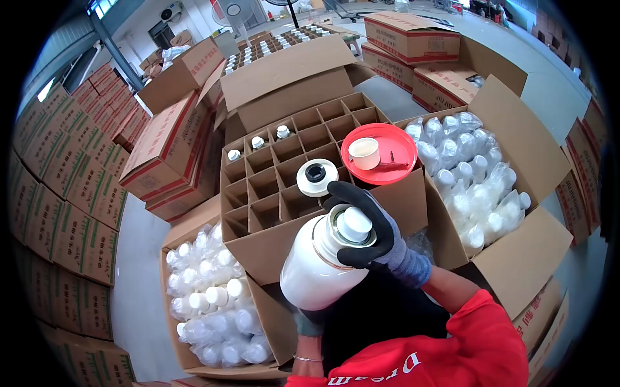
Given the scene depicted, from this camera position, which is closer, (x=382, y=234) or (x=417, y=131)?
(x=382, y=234)

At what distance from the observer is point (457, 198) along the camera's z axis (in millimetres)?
565

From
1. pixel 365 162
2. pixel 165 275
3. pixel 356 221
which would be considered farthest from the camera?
pixel 165 275

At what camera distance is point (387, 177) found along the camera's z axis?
21.35 inches

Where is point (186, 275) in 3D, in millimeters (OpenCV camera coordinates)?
(-590, 395, 742)

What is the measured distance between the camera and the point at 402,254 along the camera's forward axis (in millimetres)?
234

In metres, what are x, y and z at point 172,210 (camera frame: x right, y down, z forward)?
(-0.942, 0.121, 1.110)

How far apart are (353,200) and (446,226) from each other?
0.575 meters

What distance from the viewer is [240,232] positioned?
734mm

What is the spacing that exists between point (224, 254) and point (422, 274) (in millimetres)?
721

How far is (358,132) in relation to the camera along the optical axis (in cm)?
60.4

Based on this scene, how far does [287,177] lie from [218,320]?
0.642 meters

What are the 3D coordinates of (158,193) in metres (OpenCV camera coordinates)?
(-0.960, 0.009, 0.973)

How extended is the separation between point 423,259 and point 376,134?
1.497ft

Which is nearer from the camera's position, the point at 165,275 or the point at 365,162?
the point at 365,162

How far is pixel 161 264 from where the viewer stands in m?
0.818

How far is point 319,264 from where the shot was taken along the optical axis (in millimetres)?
267

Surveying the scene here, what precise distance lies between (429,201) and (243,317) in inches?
32.60

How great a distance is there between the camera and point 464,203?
552 mm

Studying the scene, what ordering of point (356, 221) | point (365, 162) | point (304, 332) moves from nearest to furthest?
point (356, 221), point (304, 332), point (365, 162)

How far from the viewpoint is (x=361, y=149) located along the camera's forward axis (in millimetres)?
543

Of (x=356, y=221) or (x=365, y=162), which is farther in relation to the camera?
(x=365, y=162)

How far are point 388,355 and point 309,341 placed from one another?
0.171 metres
